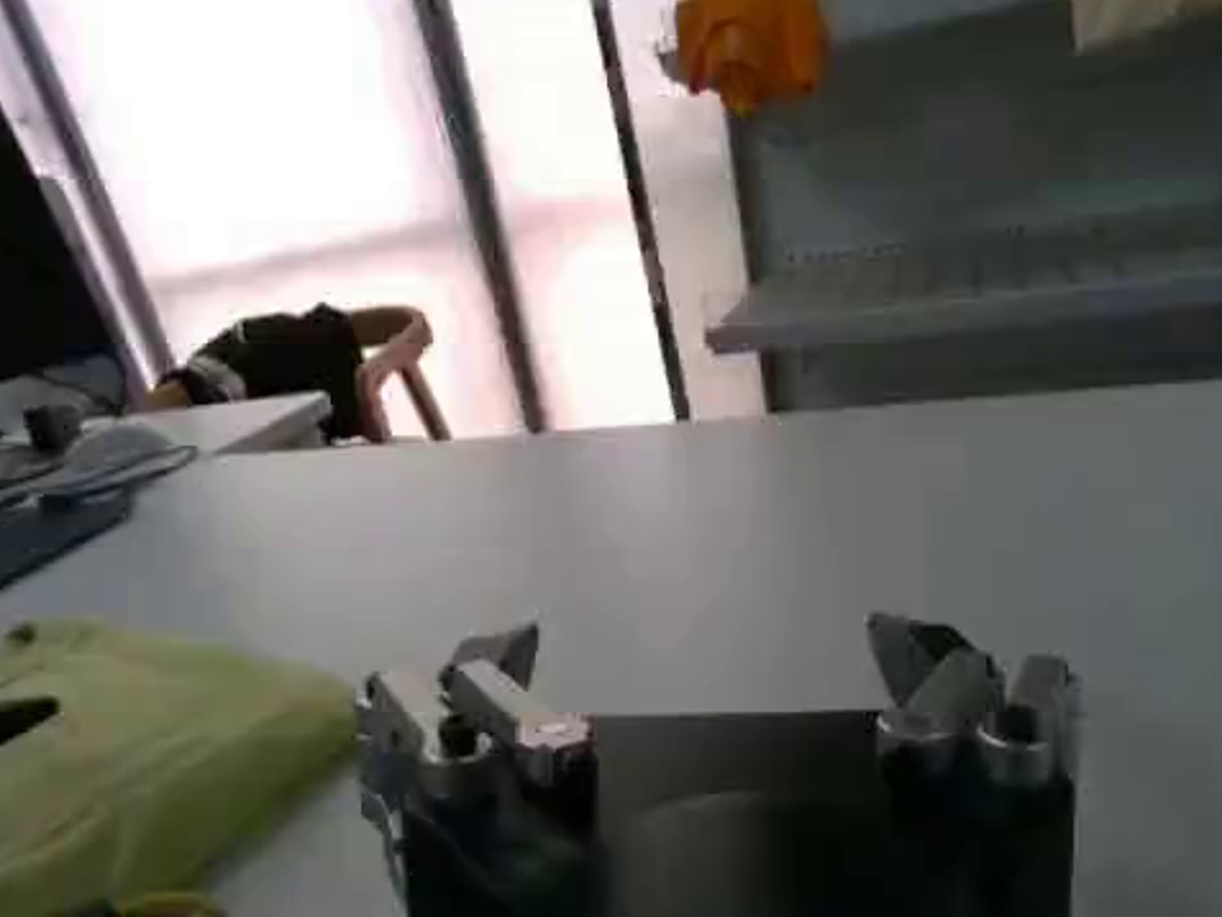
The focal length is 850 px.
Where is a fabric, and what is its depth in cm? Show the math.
Pixel: (749, 21)
Opposite edges: (679, 51), (826, 34)
Size in pixels = sqrt((826 - 679)**2 + (51 - 34)**2) = 148 px
Physical size ~ 18.4 cm
Depth = focal length * physical size / size in pixels = 850 * 18.4 / 148 = 105.7 cm
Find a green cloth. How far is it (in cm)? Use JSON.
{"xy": [193, 738], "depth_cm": 32.3}
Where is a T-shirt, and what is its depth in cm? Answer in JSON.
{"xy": [277, 354], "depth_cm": 189.8}
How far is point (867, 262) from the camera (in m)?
1.354
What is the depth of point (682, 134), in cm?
168.4
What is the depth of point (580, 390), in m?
2.033
